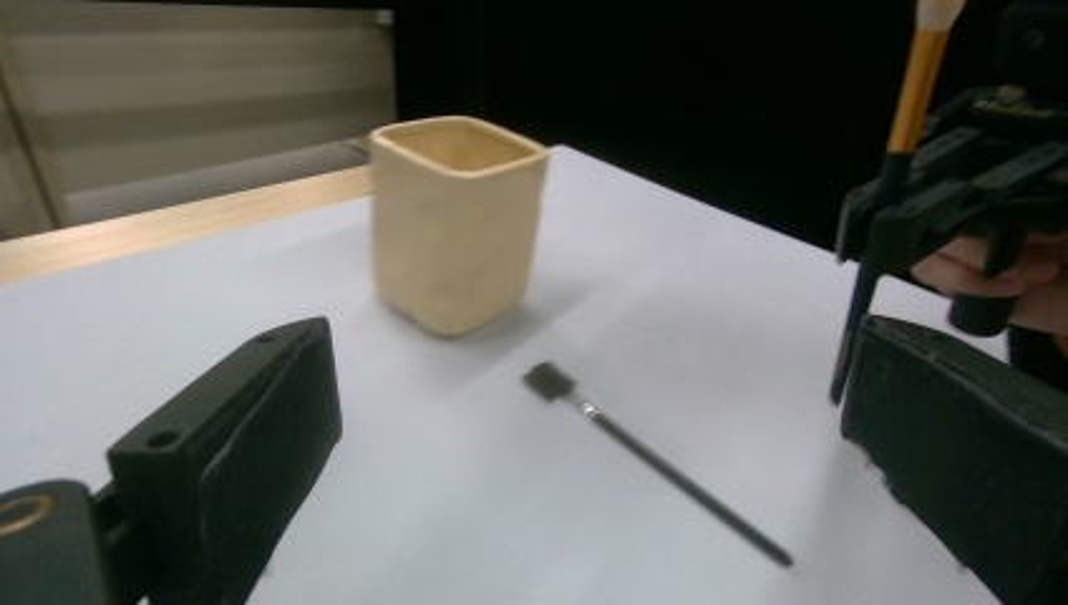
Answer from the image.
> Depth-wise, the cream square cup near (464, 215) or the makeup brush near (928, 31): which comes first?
I'd say the makeup brush.
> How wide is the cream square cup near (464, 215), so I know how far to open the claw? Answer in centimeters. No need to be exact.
That'd be about 10 cm.
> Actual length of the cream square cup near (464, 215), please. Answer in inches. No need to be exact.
Roughly 5 in.
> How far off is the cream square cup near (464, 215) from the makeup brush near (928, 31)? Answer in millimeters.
About 201 mm.
